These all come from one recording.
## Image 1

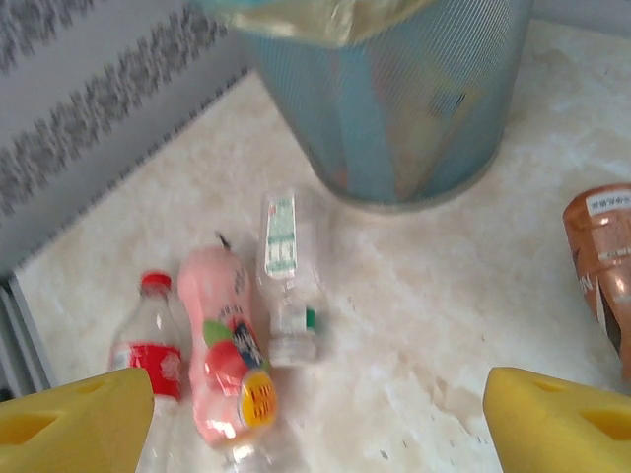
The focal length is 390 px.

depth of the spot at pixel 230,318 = 33.4 cm
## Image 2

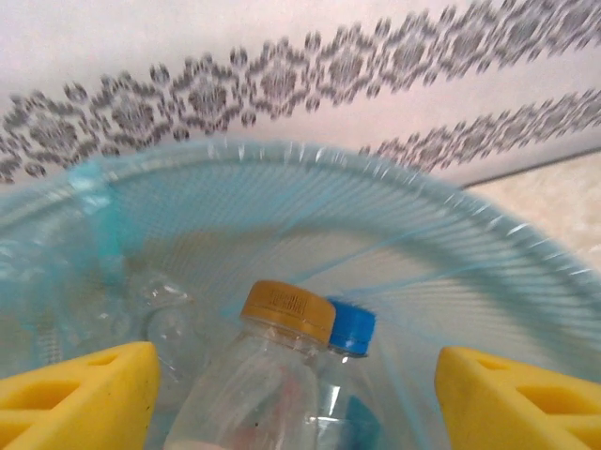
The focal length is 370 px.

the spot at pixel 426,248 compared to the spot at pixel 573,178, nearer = The spot at pixel 426,248
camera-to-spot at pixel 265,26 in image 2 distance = 26.7 cm
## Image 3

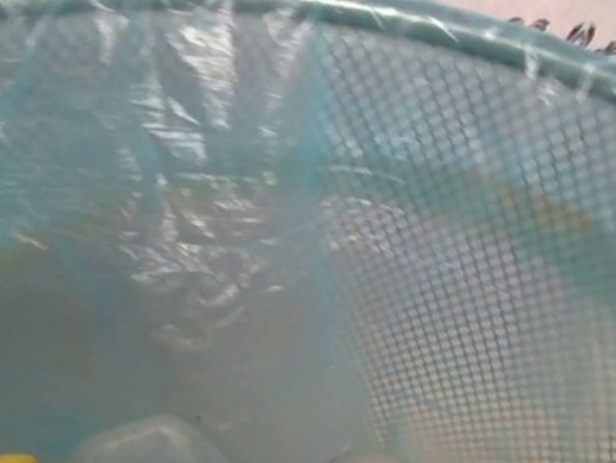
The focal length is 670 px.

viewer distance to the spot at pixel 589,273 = 16.5 cm
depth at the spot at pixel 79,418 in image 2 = 6.2 cm
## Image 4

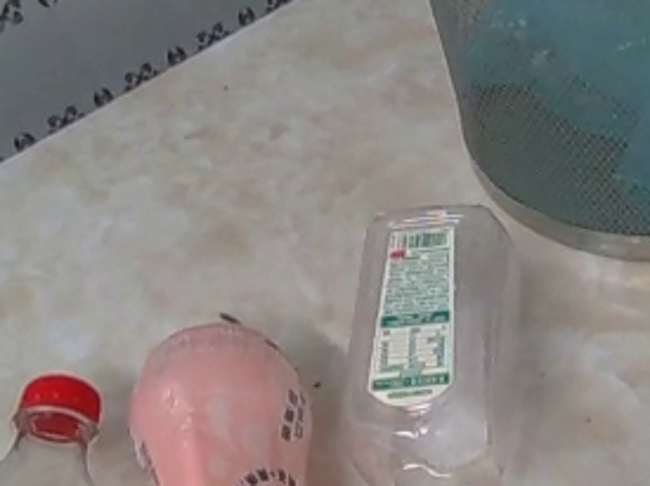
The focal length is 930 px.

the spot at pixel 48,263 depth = 51.7 cm
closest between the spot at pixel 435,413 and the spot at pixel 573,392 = The spot at pixel 435,413
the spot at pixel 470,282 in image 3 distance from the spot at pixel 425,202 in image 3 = 2.4 cm
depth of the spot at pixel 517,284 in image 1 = 32.9 cm
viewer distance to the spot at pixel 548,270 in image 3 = 16.9 cm
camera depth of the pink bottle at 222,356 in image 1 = 30.4 cm
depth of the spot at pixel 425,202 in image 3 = 17.6 cm
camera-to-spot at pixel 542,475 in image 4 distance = 34.9 cm
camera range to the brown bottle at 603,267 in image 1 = 26.9 cm
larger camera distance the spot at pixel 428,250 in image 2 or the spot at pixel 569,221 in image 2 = The spot at pixel 569,221 in image 2
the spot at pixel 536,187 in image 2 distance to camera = 49.3 cm
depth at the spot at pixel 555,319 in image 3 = 17.3 cm
